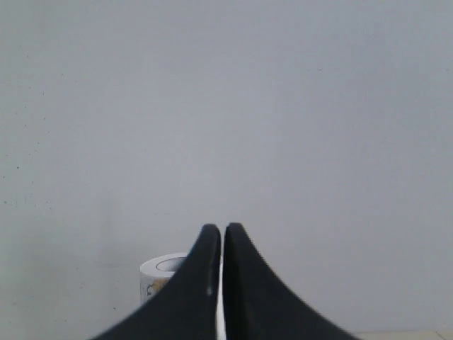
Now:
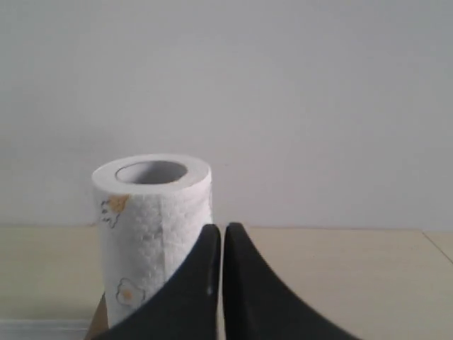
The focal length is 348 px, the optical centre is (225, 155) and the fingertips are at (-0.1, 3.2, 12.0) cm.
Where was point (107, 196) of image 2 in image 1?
[152, 281]
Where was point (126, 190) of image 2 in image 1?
[166, 275]
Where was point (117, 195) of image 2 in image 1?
[160, 279]
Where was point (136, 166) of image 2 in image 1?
[171, 261]
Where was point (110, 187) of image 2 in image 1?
[154, 274]
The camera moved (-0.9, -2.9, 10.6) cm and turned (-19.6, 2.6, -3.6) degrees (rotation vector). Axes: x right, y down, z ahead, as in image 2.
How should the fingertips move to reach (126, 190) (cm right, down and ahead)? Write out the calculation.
Same point in image 1: (166, 275)
Lens distortion: small
Corrected for the turn = (166, 275) rotated by (19.6, -2.6, 3.6) degrees = (150, 148)
Parallax in y = 148 − 190 = -42 px
Pixels from centre = 148 − 155 = -7 px
Depth = (focal length × move down − pixels from centre × move ahead) / parallax = (348 × (-2.9) − (-7) × 10.6) / (-42) = (-1009.2 − (-74.2)) / (-42) = -935 / (-42) = 22.3 cm
Right of the camera = (x − centre x) × depth / focal length = (126 − 225) × 22.3 / 348 = -6.3 cm
Down from the camera = (y − centre y) × depth / focal length = (190 − 155) × 22.3 / 348 = 2.2 cm
From the fingertips = (right, down, depth) − fingertips = (-6.3, 2.2, 22.3) − (-0.1, 3.2, 12.0) = (-6.2, -1.0, 10.3) cm
Between the fingers? no
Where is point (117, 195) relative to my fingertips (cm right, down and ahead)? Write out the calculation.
Same point in image 1: (160, 279)
Lens distortion: small
Corrected for the turn = (160, 279) rotated by (19.6, -2.6, 3.6) degrees = (144, 151)
Parallax in y = 151 − 195 = -44 px
Pixels from centre = 151 − 155 = -4 px
Depth = (focal length × move down − pixels from centre × move ahead) / parallax = (348 × (-2.9) − (-4) × 10.6) / (-44) = (-1009.2 − (-42.4)) / (-44) = -966.8 / (-44) = 22.0 cm
Right of the camera = (x − centre x) × depth / focal length = (117 − 225) × 22.0 / 348 = -6.8 cm
Down from the camera = (y − centre y) × depth / focal length = (195 − 155) × 22.0 / 348 = 2.5 cm
From the fingertips = (right, down, depth) − fingertips = (-6.8, 2.5, 22.0) − (-0.1, 3.2, 12.0) = (-6.7, -0.7, 10.0) cm
Between the fingers? no
